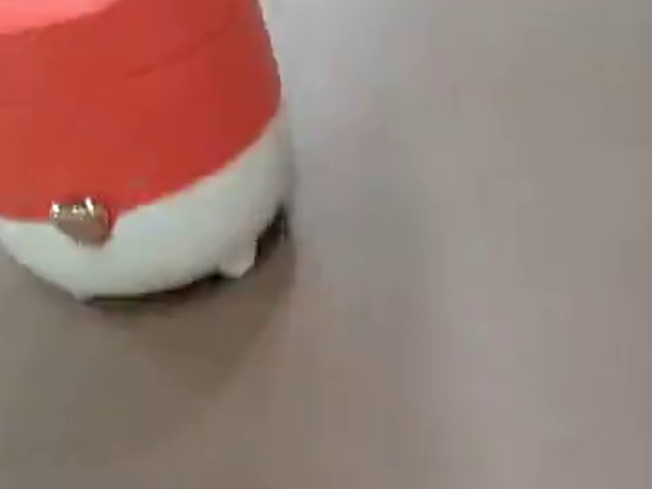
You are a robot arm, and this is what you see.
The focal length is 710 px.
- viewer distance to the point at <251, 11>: 0.374 m.
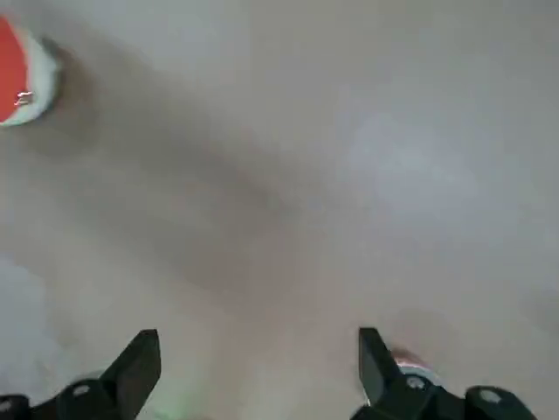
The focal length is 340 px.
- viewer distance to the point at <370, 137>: 0.524 m.
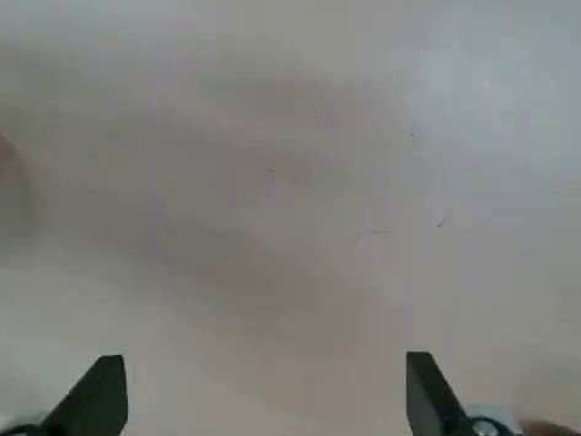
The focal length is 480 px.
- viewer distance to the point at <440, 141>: 0.480 m.
